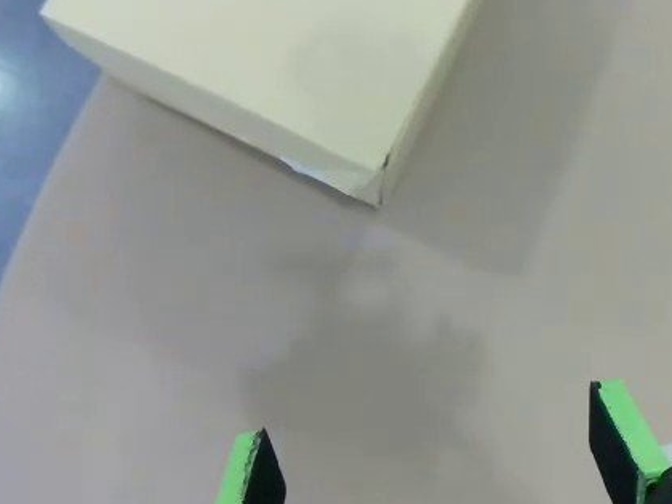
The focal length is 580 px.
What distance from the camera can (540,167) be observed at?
400 mm

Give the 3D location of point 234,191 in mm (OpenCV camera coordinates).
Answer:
(-73, -43, 410)

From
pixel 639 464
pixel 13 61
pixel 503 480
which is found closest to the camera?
pixel 639 464

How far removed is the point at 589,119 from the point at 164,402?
1.250 ft

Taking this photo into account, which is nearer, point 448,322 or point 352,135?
point 352,135

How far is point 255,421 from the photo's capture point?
398mm

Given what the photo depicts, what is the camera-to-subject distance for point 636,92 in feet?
1.313

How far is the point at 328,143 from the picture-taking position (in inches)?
11.01

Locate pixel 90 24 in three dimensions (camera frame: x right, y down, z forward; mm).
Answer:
(-139, -125, 287)

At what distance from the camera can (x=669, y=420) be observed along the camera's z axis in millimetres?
379

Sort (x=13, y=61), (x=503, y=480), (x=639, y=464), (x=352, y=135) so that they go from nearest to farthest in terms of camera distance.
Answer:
(x=639, y=464), (x=352, y=135), (x=503, y=480), (x=13, y=61)

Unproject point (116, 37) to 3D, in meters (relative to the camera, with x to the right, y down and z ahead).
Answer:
(-0.121, -0.115, 0.285)

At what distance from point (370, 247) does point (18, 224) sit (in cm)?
120.8

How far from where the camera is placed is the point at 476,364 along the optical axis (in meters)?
0.392

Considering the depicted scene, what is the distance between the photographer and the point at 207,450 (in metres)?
0.398

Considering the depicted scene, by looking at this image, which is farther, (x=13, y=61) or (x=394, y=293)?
(x=13, y=61)

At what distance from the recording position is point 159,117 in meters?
0.418

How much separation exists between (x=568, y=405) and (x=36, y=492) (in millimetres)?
424

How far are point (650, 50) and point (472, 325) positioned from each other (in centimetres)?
26.9

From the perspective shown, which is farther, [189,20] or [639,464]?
[189,20]

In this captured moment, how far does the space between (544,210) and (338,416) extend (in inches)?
8.23

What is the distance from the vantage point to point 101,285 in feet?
1.348

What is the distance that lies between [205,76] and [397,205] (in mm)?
173
